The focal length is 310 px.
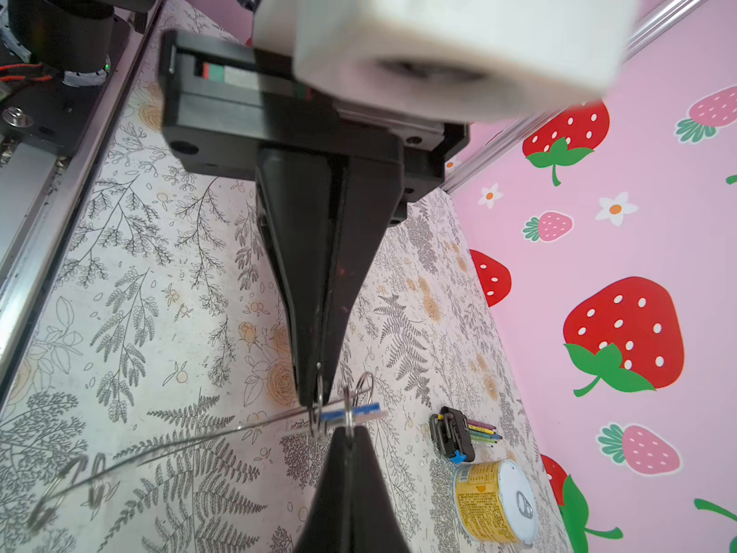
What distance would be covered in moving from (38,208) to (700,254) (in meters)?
0.845

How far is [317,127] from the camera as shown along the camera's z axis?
0.091 m

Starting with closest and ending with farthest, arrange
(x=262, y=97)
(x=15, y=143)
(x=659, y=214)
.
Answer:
(x=262, y=97) → (x=15, y=143) → (x=659, y=214)

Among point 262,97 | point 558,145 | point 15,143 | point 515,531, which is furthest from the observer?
point 558,145

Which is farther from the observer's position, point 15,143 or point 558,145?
point 558,145

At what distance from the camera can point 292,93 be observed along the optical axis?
0.089 m

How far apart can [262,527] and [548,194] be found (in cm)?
77.6

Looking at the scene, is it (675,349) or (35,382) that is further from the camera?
(675,349)

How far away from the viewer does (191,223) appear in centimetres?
29.2

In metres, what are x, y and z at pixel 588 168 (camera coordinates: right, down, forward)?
(0.464, -0.215, 0.678)

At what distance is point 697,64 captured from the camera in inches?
23.24

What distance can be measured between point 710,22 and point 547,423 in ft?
2.470

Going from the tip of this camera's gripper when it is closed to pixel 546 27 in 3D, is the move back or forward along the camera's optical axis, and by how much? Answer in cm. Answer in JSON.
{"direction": "back", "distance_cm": 5.8}

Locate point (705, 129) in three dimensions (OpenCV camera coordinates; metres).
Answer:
(0.580, -0.238, 0.563)

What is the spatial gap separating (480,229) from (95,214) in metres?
0.780

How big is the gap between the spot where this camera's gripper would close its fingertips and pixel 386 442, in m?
0.282

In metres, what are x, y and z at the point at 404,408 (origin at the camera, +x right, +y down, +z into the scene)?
(0.042, 0.152, 0.388)

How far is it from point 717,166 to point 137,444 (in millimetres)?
853

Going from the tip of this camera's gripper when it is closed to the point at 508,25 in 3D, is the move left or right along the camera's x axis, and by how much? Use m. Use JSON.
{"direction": "right", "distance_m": 0.023}

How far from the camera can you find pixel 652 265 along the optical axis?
1.875 feet

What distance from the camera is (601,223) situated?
0.641m

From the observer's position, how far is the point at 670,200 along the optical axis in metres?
0.575

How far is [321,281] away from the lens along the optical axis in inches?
3.89

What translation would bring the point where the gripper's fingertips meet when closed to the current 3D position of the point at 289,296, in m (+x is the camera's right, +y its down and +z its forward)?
(-0.019, -0.042, 0.002)

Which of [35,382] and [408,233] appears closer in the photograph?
[35,382]

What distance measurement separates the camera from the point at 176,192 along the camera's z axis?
0.295m

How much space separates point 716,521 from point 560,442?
7.45 inches
